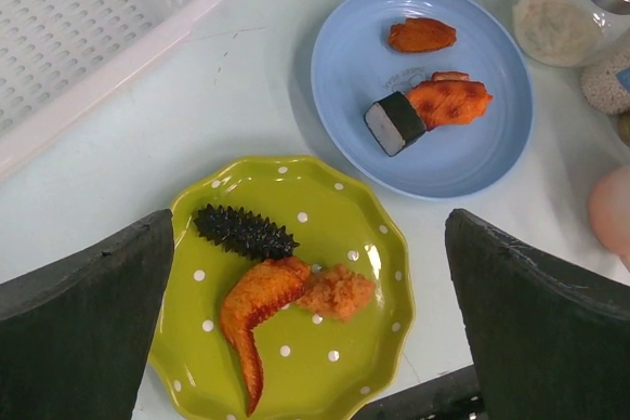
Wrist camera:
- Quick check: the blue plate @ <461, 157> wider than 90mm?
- yes
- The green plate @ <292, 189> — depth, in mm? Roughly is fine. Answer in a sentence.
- In camera coordinates, the green plate @ <292, 189> has a depth of 358mm.
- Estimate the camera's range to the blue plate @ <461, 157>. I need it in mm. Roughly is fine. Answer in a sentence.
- The distance between the lens and the blue plate @ <461, 157> is 399mm.
